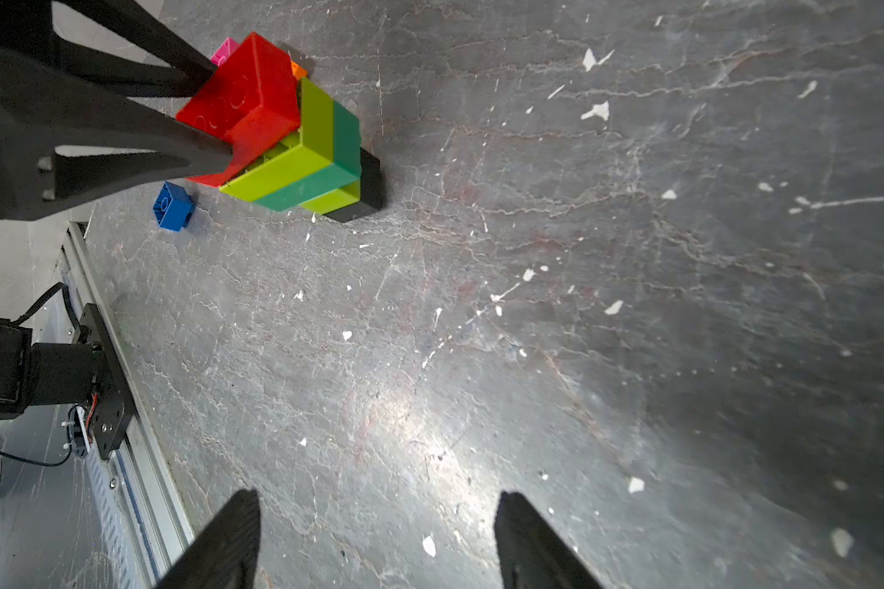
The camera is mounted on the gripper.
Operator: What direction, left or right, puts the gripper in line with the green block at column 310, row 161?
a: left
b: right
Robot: a
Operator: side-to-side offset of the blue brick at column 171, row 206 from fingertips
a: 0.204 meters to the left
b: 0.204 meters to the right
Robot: a
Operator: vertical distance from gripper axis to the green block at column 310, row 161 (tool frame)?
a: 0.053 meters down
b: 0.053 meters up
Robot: b
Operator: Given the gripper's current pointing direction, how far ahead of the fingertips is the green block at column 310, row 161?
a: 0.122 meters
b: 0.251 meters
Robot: a
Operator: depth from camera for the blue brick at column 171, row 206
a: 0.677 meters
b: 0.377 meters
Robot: b
